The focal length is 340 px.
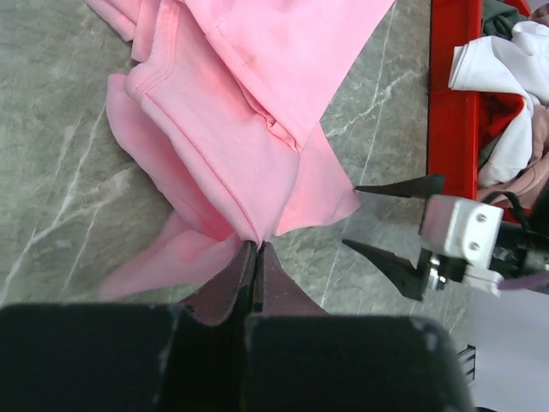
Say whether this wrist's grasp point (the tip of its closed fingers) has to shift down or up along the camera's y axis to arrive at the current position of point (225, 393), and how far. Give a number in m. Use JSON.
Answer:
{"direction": "down", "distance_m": 0.018}

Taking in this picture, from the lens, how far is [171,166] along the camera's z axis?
0.758 ft

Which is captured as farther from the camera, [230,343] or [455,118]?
[455,118]

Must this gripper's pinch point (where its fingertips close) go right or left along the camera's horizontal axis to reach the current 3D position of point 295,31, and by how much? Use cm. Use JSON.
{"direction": "right", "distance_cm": 2.0}

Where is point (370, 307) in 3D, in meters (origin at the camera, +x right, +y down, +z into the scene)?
(0.130, 0.134, 0.451)

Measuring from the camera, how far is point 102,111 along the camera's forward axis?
0.754 ft

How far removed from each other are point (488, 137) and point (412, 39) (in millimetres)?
186

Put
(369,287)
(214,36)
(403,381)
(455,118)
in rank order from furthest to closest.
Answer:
(455,118) → (369,287) → (214,36) → (403,381)

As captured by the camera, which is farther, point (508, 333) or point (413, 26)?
point (508, 333)

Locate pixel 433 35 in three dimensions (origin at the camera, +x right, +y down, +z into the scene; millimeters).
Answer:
(259, -279, 537)

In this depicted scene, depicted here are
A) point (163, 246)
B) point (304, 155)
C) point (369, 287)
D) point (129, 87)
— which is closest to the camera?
point (129, 87)

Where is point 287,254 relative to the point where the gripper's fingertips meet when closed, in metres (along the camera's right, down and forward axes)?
(0.021, 0.030, 0.199)

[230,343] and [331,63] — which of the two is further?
[331,63]

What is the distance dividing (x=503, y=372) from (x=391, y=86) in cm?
63.0

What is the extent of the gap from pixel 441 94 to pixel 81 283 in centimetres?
54.3

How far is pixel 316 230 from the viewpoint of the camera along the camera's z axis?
375 millimetres

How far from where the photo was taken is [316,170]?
14.06 inches

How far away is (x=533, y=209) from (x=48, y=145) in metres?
0.366

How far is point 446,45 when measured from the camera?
1.696ft

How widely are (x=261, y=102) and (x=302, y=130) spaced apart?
37mm

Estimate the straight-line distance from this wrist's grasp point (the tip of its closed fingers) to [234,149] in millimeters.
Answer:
62

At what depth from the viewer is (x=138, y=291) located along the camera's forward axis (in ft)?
0.783

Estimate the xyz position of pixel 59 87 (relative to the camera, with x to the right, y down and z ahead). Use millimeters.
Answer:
(-137, -77, 213)

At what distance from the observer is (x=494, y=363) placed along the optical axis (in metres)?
0.694

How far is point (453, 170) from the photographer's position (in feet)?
1.649

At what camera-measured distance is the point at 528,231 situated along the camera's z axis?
0.284m

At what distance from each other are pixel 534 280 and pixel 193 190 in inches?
11.30
